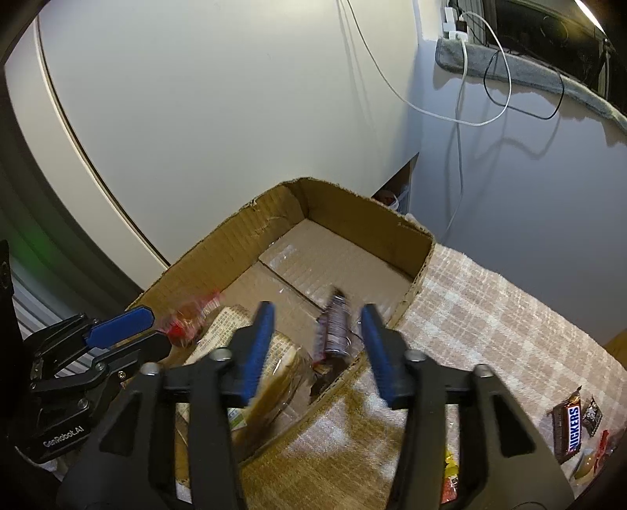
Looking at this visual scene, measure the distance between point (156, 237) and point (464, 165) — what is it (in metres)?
0.661

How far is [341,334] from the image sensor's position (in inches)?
6.73

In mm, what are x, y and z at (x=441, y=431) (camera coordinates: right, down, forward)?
(31, 46, 41)

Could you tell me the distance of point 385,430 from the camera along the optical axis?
137 millimetres

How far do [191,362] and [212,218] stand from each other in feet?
0.522

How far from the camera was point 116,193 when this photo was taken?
0.160m

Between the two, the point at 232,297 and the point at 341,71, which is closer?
the point at 232,297

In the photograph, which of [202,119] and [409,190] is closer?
[202,119]

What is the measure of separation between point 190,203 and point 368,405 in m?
0.250

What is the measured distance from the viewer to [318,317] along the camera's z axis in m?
0.205

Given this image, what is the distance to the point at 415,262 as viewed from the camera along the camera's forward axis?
19.6 centimetres

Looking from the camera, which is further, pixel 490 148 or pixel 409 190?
pixel 409 190

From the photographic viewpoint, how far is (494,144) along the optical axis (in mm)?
410

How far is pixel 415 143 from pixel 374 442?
63.1 cm

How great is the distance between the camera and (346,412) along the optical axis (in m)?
0.152

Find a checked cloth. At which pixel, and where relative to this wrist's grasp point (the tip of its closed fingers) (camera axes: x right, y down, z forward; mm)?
[490,333], offset (152, 39, 32)

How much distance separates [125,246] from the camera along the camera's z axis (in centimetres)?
18.2

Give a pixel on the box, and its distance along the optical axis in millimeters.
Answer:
(352,203), 219 millimeters

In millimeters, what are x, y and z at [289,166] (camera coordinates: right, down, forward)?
(-34, -107, 307)
